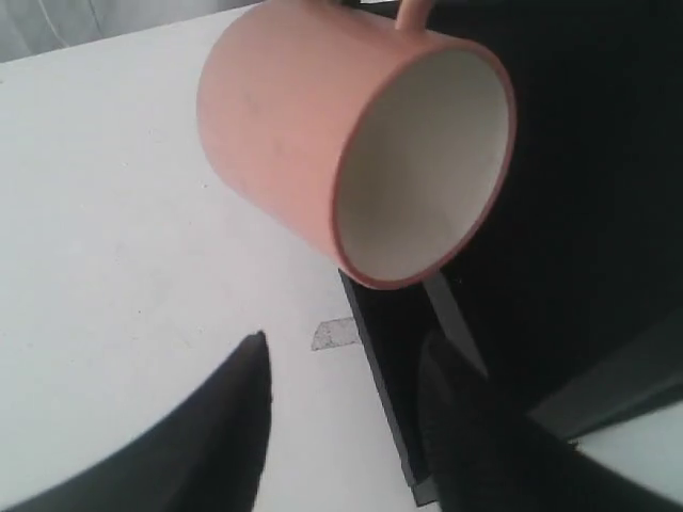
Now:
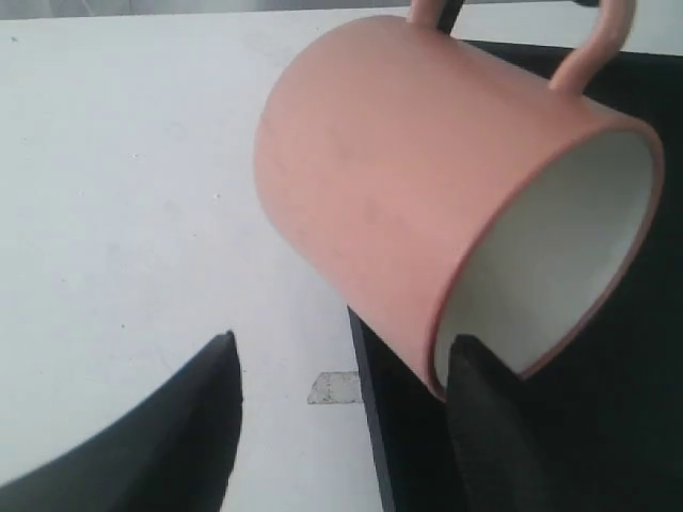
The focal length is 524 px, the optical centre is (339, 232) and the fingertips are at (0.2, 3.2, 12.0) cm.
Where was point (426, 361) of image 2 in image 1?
[337, 250]
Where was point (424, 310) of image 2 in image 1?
[324, 208]
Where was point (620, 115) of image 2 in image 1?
[454, 39]
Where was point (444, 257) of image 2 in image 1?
[327, 166]
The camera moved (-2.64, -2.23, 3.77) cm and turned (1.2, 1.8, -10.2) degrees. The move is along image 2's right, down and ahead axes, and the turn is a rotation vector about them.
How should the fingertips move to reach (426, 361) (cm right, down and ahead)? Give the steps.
Same point in image 1: (337, 250)
Lens distortion: small
Without the rotation = (337, 250) rotated by (-1.2, -1.8, 10.2) degrees = (316, 259)
Shift in x = 316 - 426 = -110 px
Pixels from centre = 316 - 339 = -23 px
Depth = (focal length * move right - pixels from centre * move ahead) / shift = (524 * (-2.64) - (-23) * 3.77) / (-110) = (-1383.36 - (-86.71)) / (-110) = -1296.65 / (-110) = 11.8 cm
Right of the camera = (x - centre x) * depth / focal length = (426 - 339) * 11.8 / 524 = 2.0 cm
Down from the camera = (y - centre y) * depth / focal length = (361 - 232) * 11.8 / 524 = 2.9 cm
From the fingertips = (right, down, depth) - fingertips = (2.0, 2.9, 11.8) - (0.2, 3.2, 12.0) = (1.8, -0.3, -0.2) cm
Is that point where the fingertips would close? yes
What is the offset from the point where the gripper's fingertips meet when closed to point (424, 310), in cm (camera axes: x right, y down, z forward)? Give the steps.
Same point in image 1: (324, 208)
Lens distortion: small
Without the rotation = (324, 208) rotated by (-1.2, -1.8, 10.2) degrees = (311, 215)
Shift in x = 311 - 424 = -113 px
Pixels from centre = 311 - 339 = -28 px
Depth = (focal length * move right - pixels from centre * move ahead) / shift = (524 * (-2.64) - (-28) * 3.77) / (-113) = (-1383.36 - (-105.56)) / (-113) = -1277.8 / (-113) = 11.3 cm
Right of the camera = (x - centre x) * depth / focal length = (424 - 339) * 11.3 / 524 = 1.8 cm
Down from the camera = (y - centre y) * depth / focal length = (310 - 232) * 11.3 / 524 = 1.7 cm
From the fingertips = (right, down, depth) - fingertips = (1.8, 1.7, 11.3) - (0.2, 3.2, 12.0) = (1.6, -1.5, -0.7) cm
Is that point where the fingertips would close? maybe
